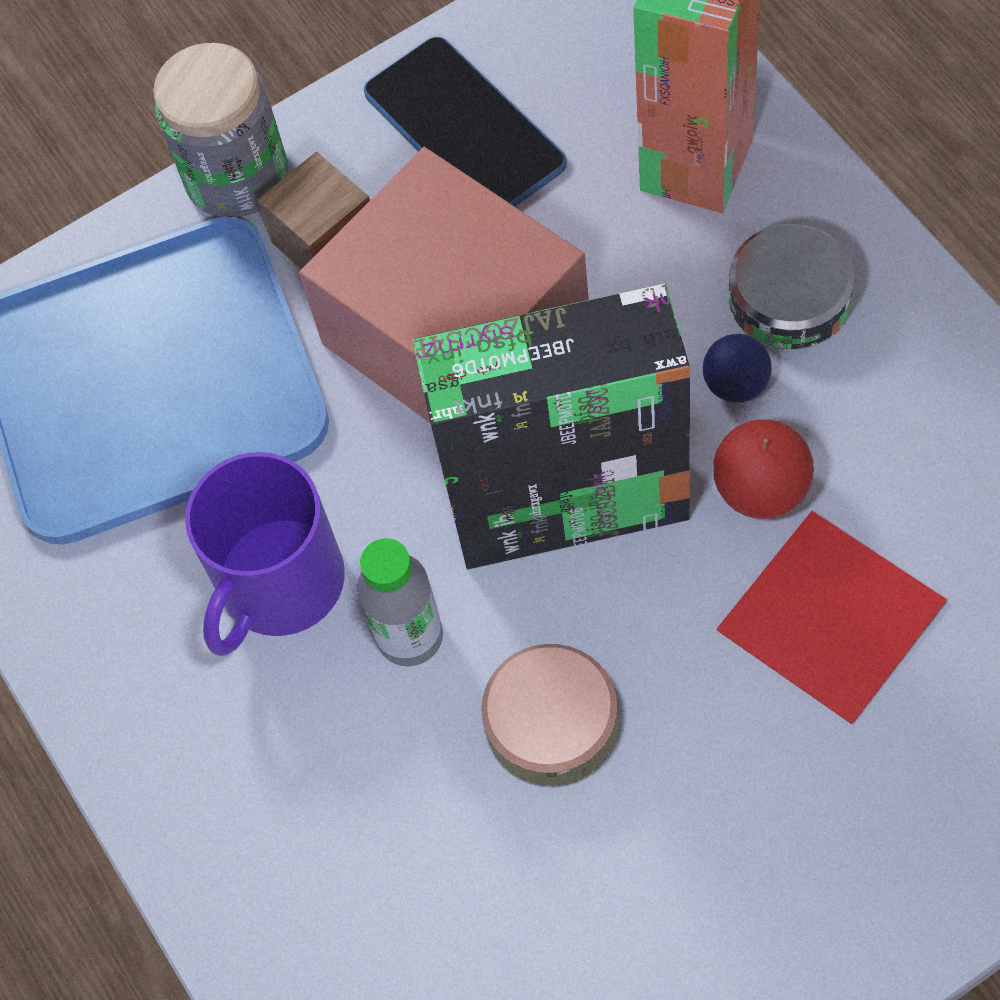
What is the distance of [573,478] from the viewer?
123.5 cm

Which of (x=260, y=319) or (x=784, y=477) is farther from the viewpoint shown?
(x=260, y=319)

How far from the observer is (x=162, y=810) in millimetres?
1269

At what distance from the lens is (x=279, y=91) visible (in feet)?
8.671

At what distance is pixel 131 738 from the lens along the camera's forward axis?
129.2cm

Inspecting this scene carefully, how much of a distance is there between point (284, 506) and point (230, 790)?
191 millimetres

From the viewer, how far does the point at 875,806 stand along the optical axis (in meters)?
1.231

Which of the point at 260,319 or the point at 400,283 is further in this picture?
the point at 260,319

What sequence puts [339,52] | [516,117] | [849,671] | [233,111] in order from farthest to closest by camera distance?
[339,52], [516,117], [233,111], [849,671]

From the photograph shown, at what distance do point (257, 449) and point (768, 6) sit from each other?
4.922 ft

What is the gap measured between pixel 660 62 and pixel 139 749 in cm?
56.0

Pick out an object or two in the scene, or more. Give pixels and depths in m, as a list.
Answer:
- mug (258,534): 1.343 m
- can (550,714): 1.238 m

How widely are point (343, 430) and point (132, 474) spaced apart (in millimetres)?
148

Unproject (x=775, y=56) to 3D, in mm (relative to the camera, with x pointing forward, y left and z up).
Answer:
(2600, -360, 579)

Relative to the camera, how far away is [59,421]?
139.6cm

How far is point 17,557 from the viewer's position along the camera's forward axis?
1.356 metres

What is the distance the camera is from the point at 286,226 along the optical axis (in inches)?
54.69

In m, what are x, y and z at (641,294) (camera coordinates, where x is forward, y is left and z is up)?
(1.162, -0.083, 0.120)
